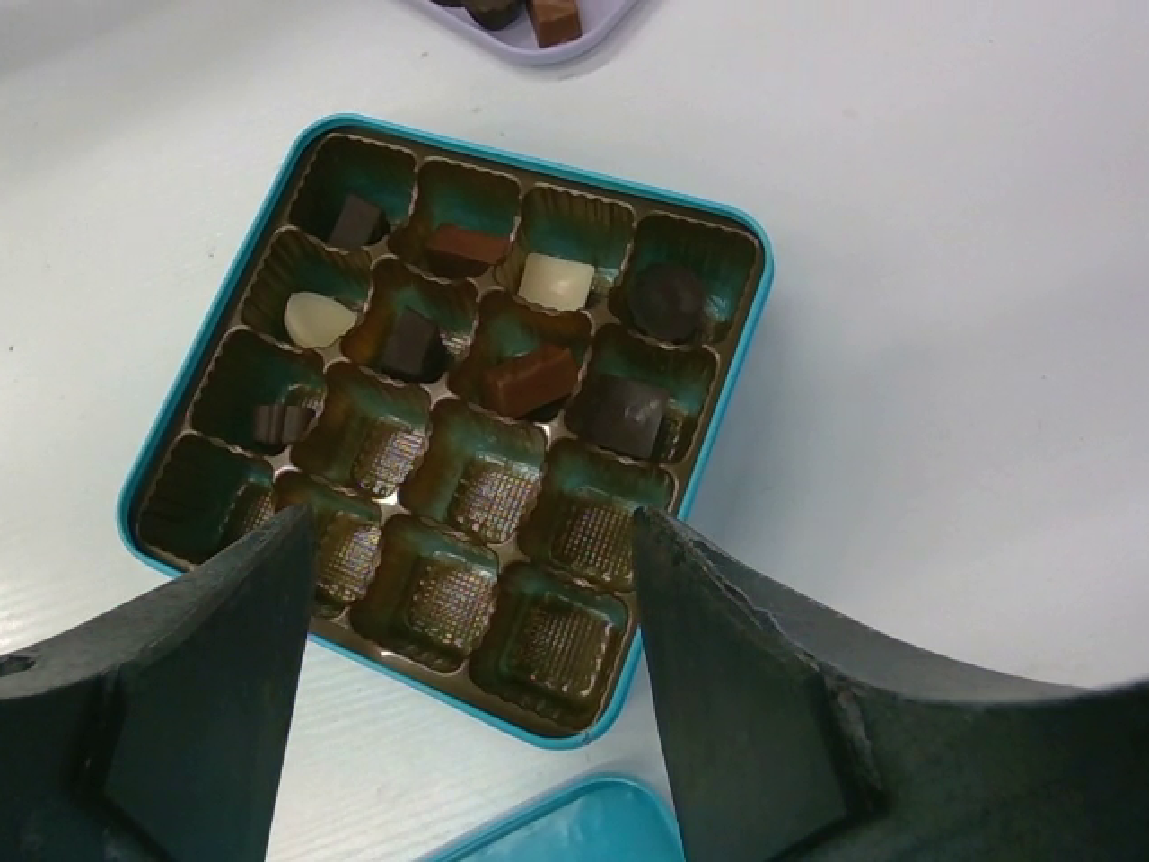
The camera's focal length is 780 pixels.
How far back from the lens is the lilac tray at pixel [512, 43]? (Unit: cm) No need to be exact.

36 cm

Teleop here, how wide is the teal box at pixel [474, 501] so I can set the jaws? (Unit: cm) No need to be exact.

18 cm

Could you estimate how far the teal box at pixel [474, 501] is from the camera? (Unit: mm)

294 mm

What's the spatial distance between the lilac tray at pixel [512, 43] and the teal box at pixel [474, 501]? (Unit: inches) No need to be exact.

8 in

